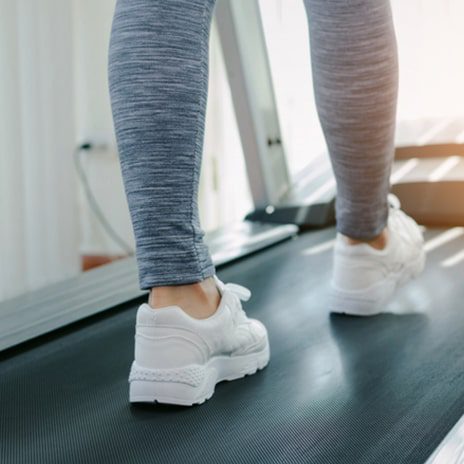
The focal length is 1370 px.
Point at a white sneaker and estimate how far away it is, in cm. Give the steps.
Location: (195, 350)
Edges: (129, 377), (261, 323)
Apparent size = √((261 - 129)² + (377 - 323)²) = 143 px
Physical size ≈ 15.4 cm
Depth = focal length × physical size / apparent size = 1370 × 15.4 / 143 = 147.5 cm
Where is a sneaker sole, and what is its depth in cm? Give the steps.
Location: (191, 379)
Edges: (129, 393), (269, 360)
Apparent size = √((269 - 129)² + (393 - 360)²) = 144 px
Physical size ≈ 15.6 cm
Depth = focal length × physical size / apparent size = 1370 × 15.6 / 144 = 148.4 cm
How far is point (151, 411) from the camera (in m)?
1.49
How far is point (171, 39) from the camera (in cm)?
139.1
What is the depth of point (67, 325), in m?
1.84
